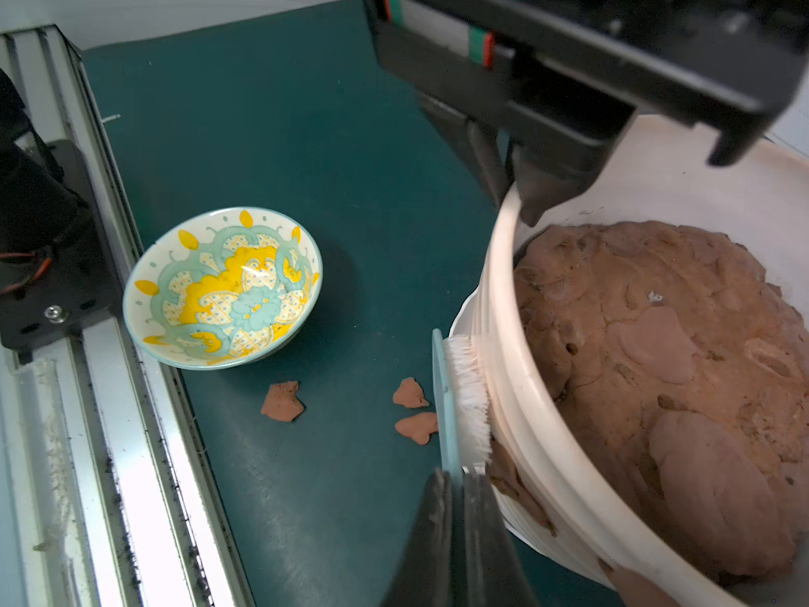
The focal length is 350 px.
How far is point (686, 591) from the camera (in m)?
0.085
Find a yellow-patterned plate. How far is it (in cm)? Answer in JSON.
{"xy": [223, 284], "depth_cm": 29.7}
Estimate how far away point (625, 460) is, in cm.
16.1
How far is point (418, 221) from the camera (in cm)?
36.4
